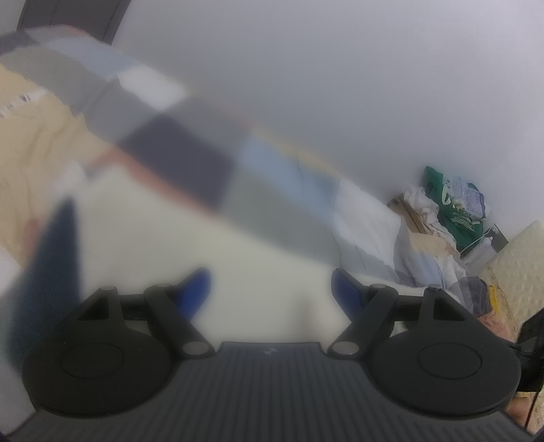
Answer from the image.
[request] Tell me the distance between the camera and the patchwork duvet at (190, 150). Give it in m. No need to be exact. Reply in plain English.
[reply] Close to 0.42 m.
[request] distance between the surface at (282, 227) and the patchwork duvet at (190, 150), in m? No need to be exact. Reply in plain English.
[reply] 0.21 m or so.
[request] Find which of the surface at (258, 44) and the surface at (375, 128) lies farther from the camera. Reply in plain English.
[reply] The surface at (375, 128) is deeper.
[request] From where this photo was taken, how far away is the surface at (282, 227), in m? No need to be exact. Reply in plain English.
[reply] Somewhere near 0.42 m.
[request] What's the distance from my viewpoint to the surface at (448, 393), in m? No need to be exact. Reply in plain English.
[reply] I'd say 0.04 m.
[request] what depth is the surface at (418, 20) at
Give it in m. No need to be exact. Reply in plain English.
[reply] Maybe 0.69 m.
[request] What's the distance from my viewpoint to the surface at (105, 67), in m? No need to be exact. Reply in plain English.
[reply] About 0.43 m.
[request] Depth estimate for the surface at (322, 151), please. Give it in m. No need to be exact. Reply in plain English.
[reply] Somewhere near 1.13 m.
